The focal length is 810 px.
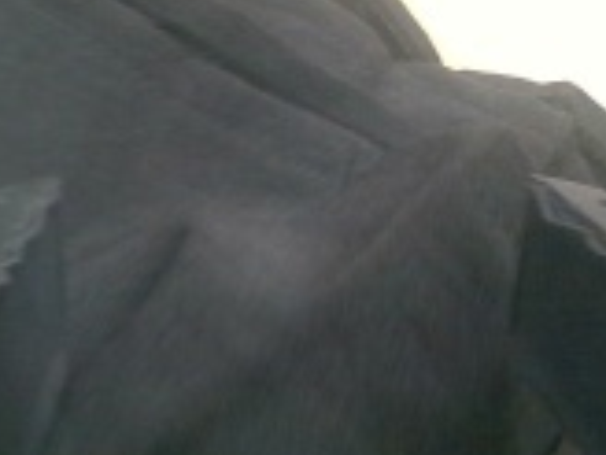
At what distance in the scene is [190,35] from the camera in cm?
19.9

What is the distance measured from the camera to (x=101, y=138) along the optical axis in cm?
18.7

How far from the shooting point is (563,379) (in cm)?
9.4

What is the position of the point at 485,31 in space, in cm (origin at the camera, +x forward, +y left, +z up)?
(21.6, -4.8, 5.2)

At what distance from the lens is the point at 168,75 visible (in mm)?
195

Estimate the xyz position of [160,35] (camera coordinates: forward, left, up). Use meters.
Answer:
(0.200, 0.036, 0.049)

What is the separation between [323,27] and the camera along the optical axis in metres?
0.201

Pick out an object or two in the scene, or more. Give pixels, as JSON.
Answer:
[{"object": "black cloth", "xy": [323, 297]}]

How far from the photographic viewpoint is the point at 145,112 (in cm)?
19.0

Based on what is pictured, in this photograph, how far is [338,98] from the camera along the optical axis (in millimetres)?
189

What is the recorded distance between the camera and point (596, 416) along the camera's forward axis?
8.8 centimetres
